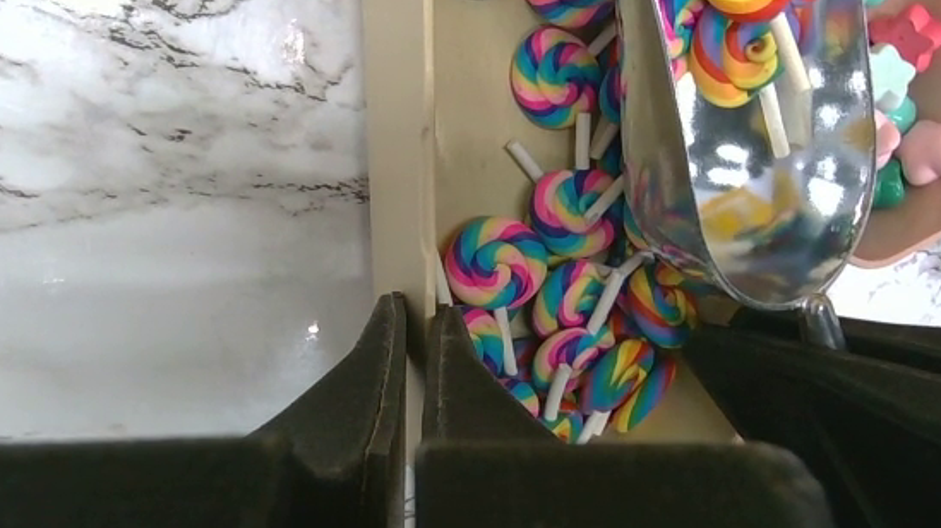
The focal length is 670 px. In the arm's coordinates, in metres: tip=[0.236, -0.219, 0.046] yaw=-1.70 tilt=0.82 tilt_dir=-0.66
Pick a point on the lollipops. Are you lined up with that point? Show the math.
Lollipops: at (499, 258)
Spot straight below the gripper: (377, 289)
Error right in the picture ≈ 0.024 m
Error up in the picture ≈ 0.009 m
Picture right, in the arm's axes = (cos(yaw), sin(yaw)) = (cos(-1.70), sin(-1.70)) = (-0.129, -0.992)
Picture up, in the arm's axes = (-sin(yaw), cos(yaw)) = (0.992, -0.129)
Move = error right × picture right + error up × picture up = 0.024 × (-0.129, -0.992) + 0.009 × (0.992, -0.129) = (0.006, -0.025) m
Goal = tip + move = (0.236, -0.219) + (0.006, -0.025) = (0.242, -0.244) m
Length of the move = √(0.006² + (-0.025)²) = 0.026 m
Lined up (within 0.02 m)? 0.026 ≥ 0.02, so no
